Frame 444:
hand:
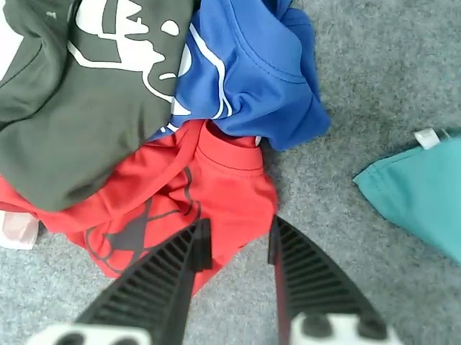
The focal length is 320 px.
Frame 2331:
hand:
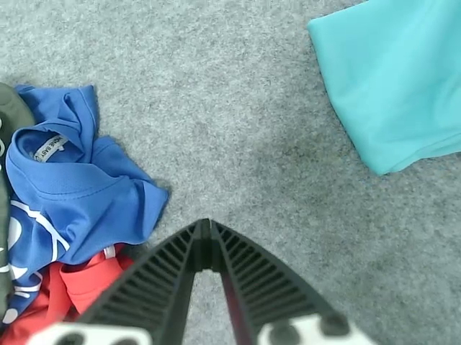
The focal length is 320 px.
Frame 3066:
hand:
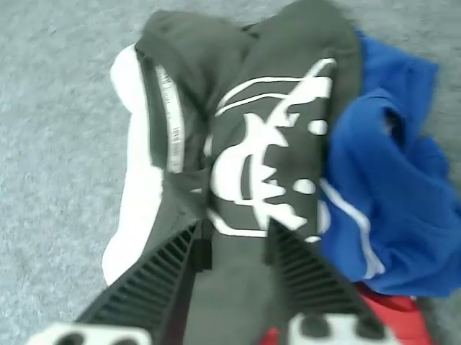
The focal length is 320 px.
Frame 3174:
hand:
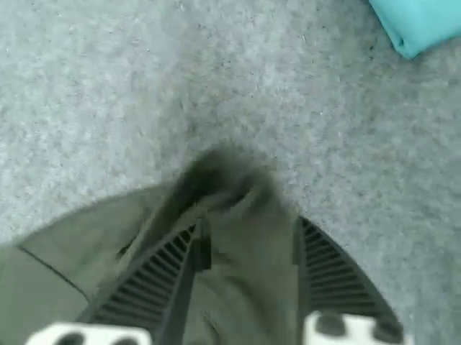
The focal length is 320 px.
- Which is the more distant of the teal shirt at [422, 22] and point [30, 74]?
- Point [30, 74]
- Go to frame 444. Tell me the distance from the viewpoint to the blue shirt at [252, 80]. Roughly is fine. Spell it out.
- One hundred ninety-four millimetres
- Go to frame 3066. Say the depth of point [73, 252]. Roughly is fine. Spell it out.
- Two hundred ninety-two millimetres
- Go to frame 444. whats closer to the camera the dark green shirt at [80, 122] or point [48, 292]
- The dark green shirt at [80, 122]
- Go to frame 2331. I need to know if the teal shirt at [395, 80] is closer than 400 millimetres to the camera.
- Yes
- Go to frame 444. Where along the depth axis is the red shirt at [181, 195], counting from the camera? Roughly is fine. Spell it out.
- Two hundred thirty-eight millimetres
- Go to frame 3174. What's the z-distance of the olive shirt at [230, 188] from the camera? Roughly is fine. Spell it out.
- Two hundred thirty-five millimetres
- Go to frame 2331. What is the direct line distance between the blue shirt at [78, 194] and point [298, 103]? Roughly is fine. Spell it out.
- One hundred eighty-three millimetres
